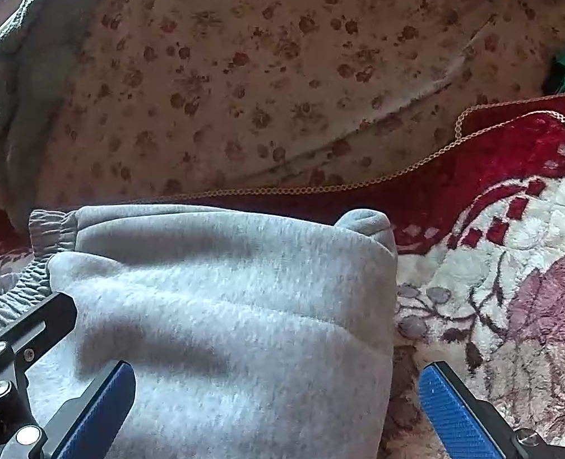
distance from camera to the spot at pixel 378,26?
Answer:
17.1 inches
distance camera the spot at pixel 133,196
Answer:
20.7 inches
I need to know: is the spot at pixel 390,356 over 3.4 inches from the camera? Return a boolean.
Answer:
True
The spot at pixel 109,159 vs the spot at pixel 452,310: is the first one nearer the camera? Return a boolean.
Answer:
False
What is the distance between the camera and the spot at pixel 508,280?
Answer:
10.0 inches
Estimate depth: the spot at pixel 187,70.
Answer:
18.9 inches
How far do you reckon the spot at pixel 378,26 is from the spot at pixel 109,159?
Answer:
18.8 inches
